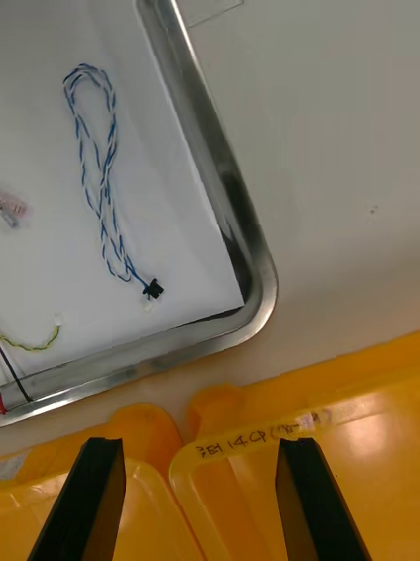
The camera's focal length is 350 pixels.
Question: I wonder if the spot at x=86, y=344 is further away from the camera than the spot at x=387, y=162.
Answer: yep

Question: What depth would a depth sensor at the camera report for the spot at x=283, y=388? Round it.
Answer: 23 cm or so.

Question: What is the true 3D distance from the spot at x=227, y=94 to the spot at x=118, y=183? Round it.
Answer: About 9 cm.

